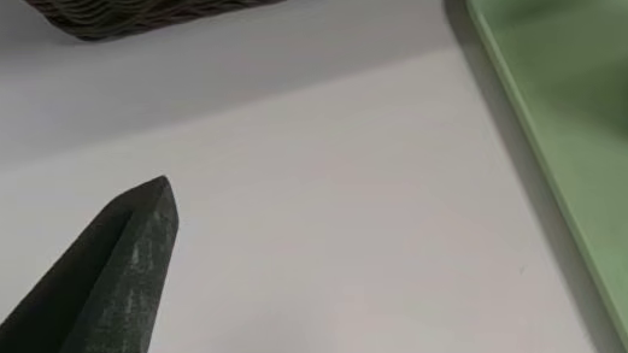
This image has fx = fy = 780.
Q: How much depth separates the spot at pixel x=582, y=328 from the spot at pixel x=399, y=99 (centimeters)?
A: 5.2 centimeters
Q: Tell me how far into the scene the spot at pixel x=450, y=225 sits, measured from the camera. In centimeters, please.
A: 29.8 centimeters
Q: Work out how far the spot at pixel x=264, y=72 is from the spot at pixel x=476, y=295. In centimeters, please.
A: 13.0 centimeters
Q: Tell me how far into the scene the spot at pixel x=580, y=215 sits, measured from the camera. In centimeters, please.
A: 29.3 centimeters
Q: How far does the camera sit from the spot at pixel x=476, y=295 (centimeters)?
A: 28.4 centimeters
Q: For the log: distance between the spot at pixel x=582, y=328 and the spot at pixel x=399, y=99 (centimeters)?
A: 12.0 centimeters
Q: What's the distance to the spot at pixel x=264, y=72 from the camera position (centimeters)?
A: 33.7 centimeters
